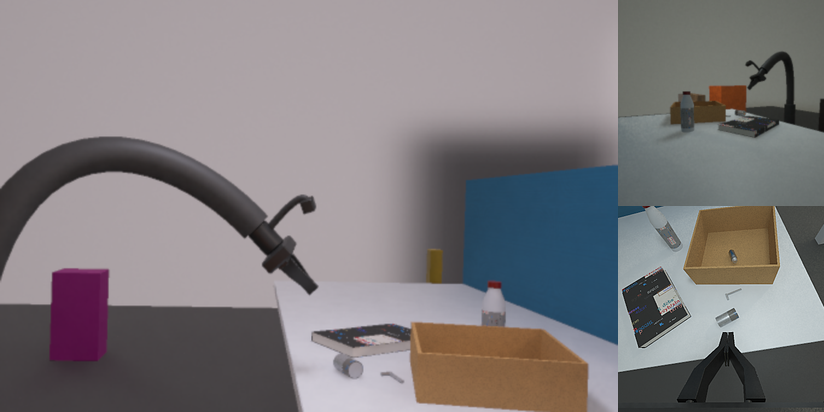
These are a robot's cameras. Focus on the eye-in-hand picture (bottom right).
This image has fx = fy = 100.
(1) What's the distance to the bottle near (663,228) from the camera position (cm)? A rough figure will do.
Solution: 39 cm.
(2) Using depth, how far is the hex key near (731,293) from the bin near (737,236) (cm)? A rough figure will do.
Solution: 26 cm.
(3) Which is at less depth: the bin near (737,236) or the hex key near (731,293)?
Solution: The hex key.
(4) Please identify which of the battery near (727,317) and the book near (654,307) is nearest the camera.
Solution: The battery.
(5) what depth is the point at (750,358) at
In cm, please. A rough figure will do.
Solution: 85 cm.
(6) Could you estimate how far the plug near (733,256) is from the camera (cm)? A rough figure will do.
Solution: 36 cm.
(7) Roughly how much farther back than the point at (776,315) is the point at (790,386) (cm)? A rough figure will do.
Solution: 43 cm.
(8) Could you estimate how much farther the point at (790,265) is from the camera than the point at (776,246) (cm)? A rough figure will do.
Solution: 6 cm.
